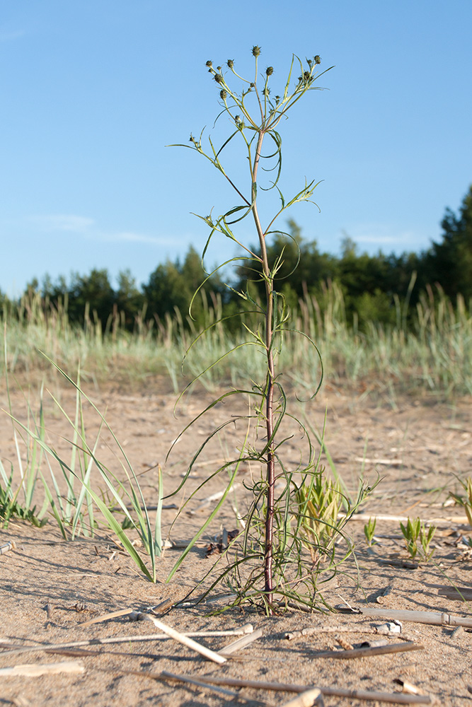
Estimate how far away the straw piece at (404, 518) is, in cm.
117.7
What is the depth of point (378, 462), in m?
2.953
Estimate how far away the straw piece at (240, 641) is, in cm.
78.0
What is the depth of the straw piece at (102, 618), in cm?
82.8
